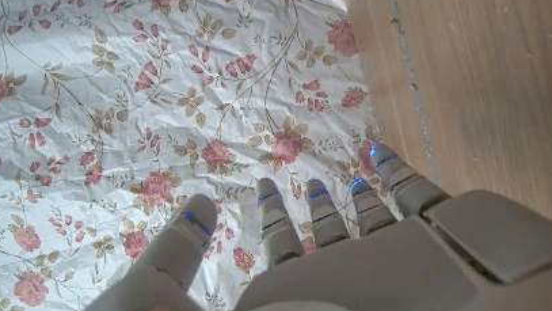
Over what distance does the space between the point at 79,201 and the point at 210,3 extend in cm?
39.8

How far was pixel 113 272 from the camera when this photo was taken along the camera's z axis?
1.974 feet

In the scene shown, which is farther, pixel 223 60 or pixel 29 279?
pixel 29 279

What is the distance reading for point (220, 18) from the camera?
0.56 meters

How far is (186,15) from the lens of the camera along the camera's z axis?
57.4cm

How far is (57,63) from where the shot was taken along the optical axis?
2.050ft

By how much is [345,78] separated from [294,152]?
15.3 cm

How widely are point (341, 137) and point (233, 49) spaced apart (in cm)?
23.6

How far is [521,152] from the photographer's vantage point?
0.14m

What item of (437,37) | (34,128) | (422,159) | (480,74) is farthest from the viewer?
(34,128)

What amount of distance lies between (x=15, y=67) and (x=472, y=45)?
752 mm

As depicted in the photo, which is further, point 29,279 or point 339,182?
point 29,279

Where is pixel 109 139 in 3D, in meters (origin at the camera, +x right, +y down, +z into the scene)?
(-0.289, -0.025, 0.601)

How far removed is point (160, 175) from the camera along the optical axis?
0.57 meters

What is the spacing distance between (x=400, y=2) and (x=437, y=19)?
0.07 m

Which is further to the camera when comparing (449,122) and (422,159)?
(422,159)

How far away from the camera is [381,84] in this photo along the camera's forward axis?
0.41 meters

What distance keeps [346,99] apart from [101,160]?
44.9 cm

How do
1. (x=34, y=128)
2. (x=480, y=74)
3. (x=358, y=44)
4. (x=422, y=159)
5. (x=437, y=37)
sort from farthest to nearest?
(x=34, y=128) > (x=358, y=44) > (x=422, y=159) > (x=437, y=37) > (x=480, y=74)

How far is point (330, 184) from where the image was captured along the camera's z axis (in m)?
0.54

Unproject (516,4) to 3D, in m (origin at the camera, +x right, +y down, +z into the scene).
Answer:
(0.105, -0.060, 0.119)

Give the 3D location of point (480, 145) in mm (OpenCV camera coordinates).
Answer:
(133, -6, 178)

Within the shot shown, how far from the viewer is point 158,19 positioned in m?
0.58
